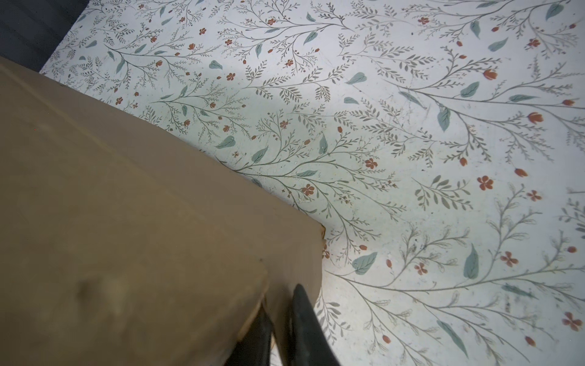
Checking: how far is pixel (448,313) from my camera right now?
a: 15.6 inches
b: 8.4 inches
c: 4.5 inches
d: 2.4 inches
b
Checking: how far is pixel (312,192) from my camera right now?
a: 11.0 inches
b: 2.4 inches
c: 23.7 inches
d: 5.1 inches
a
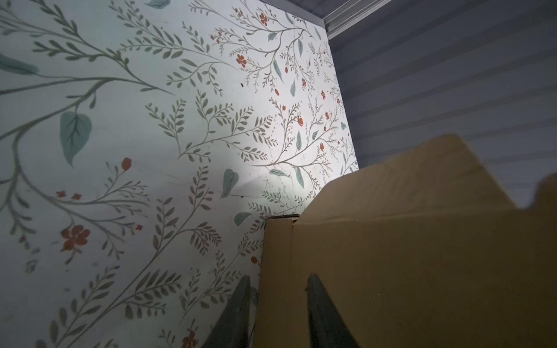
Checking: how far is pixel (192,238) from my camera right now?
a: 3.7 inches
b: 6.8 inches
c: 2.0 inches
b
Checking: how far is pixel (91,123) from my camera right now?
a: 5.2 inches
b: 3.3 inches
a
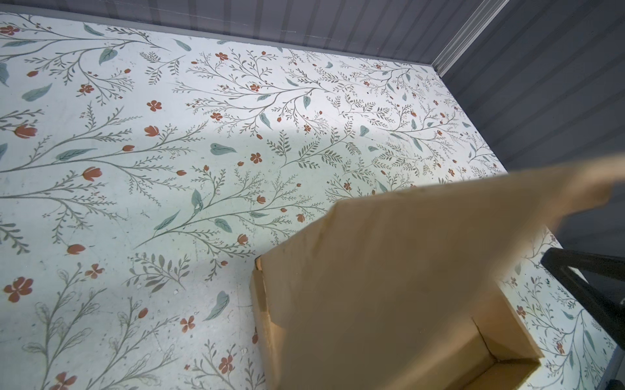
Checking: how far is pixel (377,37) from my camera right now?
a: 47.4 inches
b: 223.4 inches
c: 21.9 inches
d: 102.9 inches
c
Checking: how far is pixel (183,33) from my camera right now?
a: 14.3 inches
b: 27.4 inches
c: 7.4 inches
a
